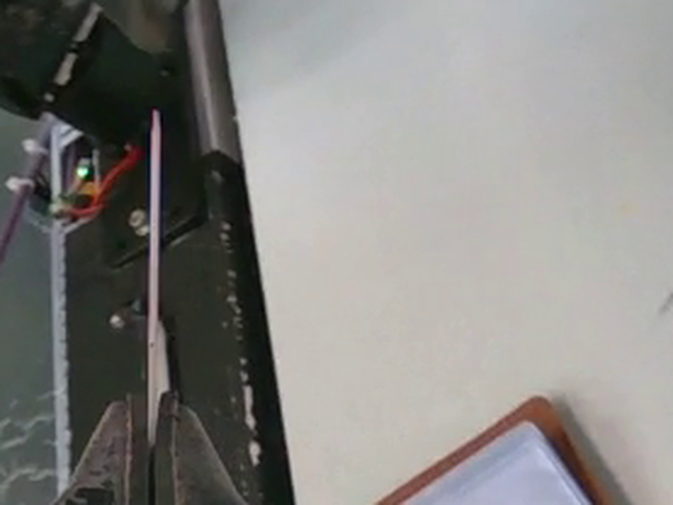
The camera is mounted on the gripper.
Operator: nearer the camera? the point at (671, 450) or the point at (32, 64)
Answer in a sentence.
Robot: For the point at (671, 450) versus the point at (32, 64), closer to the camera is the point at (671, 450).
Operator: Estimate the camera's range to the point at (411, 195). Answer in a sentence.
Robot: The point at (411, 195) appears at a camera distance of 47.7 centimeters.
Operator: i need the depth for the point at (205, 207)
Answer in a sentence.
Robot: From the viewpoint of this photo, the point at (205, 207) is 54.7 centimeters away.
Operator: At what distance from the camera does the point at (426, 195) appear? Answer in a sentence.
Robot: The point at (426, 195) is at a depth of 47.2 centimeters.
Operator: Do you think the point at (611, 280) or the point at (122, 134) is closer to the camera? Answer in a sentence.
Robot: Out of the point at (611, 280) and the point at (122, 134), closest to the camera is the point at (611, 280).
